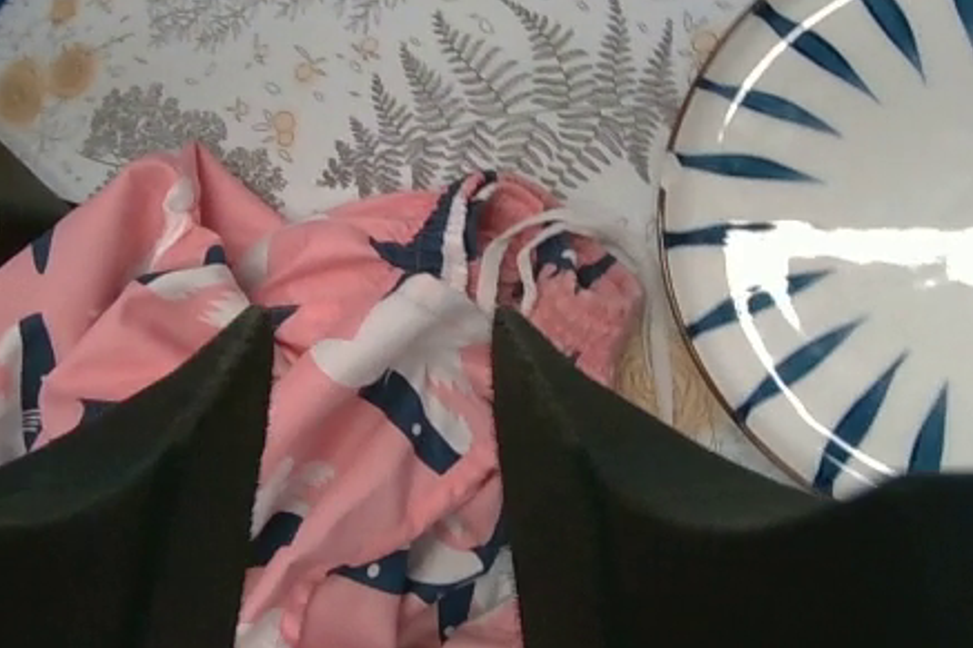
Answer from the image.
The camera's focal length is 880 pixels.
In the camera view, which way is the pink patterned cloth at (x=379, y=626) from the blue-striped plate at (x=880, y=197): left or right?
left

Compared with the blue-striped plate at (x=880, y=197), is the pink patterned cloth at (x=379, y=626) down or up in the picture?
down

